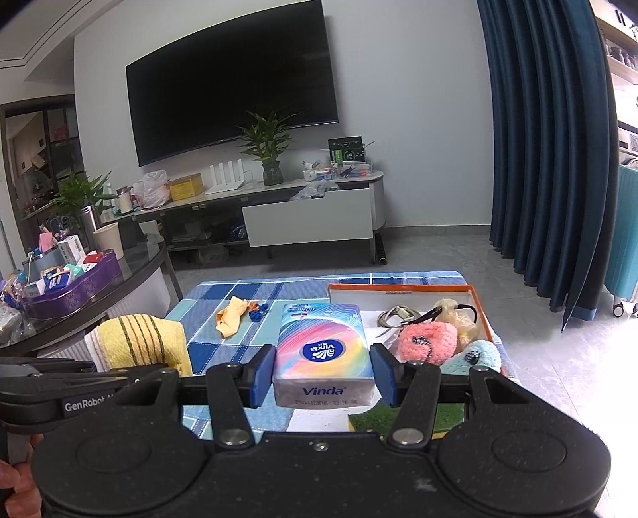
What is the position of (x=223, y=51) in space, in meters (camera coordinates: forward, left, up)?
(1.217, 0.552, 1.259)

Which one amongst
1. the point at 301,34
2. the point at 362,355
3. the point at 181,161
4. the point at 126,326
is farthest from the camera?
the point at 181,161

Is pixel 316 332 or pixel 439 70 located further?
pixel 439 70

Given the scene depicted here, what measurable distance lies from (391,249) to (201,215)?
105.2cm

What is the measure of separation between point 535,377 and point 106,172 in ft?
8.804

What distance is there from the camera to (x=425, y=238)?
1629mm

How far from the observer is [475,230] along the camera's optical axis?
157.6cm

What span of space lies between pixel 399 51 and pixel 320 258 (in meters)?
1.221

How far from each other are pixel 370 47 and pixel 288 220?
1.049m

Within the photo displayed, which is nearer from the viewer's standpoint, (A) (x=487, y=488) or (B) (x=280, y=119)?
(A) (x=487, y=488)

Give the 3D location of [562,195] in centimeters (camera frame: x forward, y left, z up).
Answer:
(77.2, -85.4, 29.9)

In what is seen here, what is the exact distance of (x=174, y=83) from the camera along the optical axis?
1315mm

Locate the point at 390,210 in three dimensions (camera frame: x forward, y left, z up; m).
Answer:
(1.628, -0.387, 0.388)

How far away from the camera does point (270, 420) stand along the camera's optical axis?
0.292 m

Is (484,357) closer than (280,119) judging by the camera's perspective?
Yes

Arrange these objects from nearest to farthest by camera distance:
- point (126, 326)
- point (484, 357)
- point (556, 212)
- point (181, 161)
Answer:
point (126, 326)
point (484, 357)
point (556, 212)
point (181, 161)

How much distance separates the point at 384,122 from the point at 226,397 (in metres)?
1.614

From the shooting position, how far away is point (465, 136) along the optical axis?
4.376 ft

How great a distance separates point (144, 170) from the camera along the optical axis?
5.417 ft

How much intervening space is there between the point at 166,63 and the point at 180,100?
11.83 inches

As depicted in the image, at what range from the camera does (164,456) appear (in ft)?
0.148

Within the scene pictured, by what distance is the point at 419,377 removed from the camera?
0.084 metres

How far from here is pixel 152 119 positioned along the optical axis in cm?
142.6
